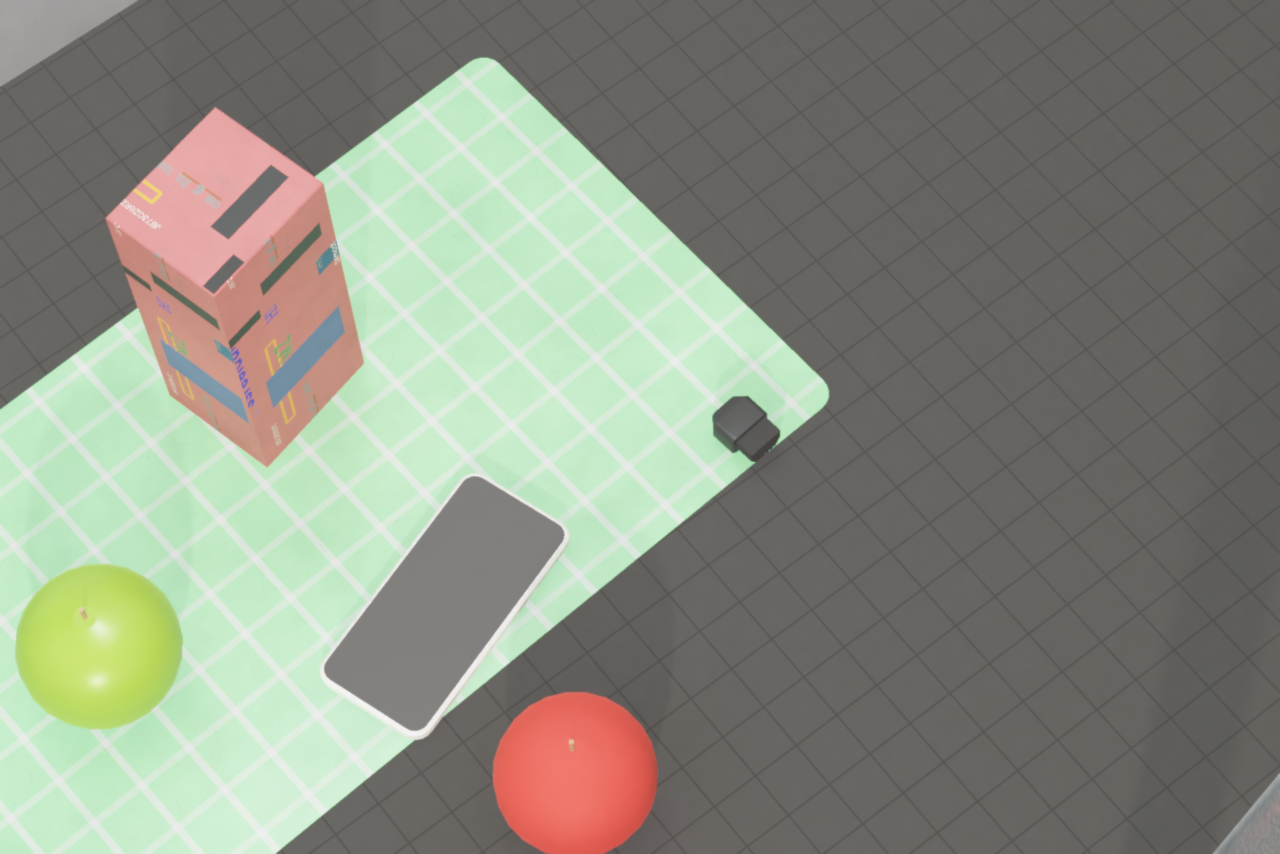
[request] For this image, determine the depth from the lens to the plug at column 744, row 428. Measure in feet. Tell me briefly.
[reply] Somewhere near 5.3 feet.
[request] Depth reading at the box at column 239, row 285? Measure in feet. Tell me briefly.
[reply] Estimated at 4.8 feet.
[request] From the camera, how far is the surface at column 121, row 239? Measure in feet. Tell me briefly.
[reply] 4.9 feet.
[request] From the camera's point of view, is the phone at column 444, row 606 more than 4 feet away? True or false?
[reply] True
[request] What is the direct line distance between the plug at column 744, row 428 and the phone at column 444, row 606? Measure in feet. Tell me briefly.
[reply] Around 0.6 feet.
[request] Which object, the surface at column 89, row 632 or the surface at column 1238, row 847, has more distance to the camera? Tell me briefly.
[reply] Farther: the surface at column 89, row 632
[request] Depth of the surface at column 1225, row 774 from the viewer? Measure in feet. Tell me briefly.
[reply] Looks like 5.1 feet.
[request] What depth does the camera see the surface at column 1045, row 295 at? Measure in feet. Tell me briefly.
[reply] Around 5.5 feet.
